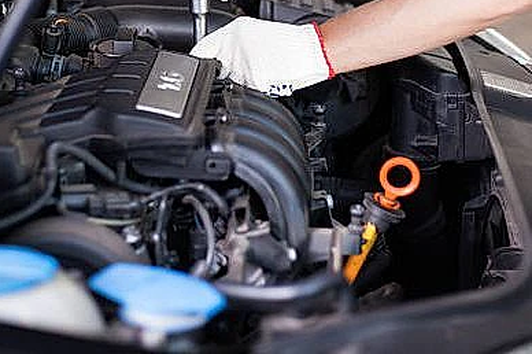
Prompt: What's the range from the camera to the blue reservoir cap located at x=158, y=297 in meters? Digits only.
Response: 1.73

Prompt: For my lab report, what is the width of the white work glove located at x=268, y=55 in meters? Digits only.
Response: 0.10

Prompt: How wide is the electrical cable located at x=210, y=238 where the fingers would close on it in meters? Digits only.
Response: 0.01

